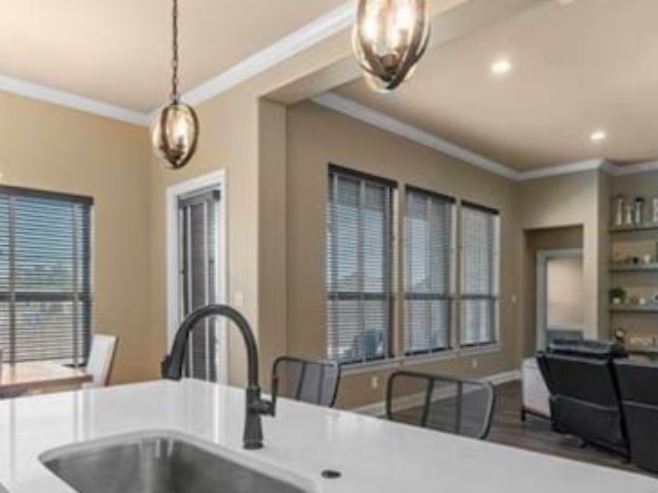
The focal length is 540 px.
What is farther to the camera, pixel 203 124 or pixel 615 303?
pixel 615 303

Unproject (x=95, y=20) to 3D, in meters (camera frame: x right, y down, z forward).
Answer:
(-1.58, -1.50, 3.76)

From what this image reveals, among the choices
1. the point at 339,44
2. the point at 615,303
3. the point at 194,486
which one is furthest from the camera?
the point at 615,303

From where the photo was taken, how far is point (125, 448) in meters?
1.48

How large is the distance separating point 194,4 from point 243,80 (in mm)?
982

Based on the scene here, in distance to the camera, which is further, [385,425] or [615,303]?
[615,303]

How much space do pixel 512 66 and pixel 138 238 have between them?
3783mm

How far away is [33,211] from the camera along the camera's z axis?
15.7 ft

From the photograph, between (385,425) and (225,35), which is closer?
(385,425)

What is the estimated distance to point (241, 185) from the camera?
4.43 meters

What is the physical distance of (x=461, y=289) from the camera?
6.94 meters

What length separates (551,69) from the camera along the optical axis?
461 cm

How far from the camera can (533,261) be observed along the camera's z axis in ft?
28.0

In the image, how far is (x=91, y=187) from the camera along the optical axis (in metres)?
5.15

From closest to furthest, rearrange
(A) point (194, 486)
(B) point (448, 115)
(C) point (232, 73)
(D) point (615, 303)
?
(A) point (194, 486) < (C) point (232, 73) < (B) point (448, 115) < (D) point (615, 303)

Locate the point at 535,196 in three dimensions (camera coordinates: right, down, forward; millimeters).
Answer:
(3040, -699, 8120)

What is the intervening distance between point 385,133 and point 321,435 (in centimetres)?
474

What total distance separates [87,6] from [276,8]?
1209 mm

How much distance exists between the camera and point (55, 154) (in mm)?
4922

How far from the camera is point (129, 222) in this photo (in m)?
5.39

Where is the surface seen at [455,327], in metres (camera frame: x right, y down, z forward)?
(1.60, 1.04, 6.75)

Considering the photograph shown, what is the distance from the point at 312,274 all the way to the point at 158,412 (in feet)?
10.3

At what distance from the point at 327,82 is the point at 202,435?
3.15 meters
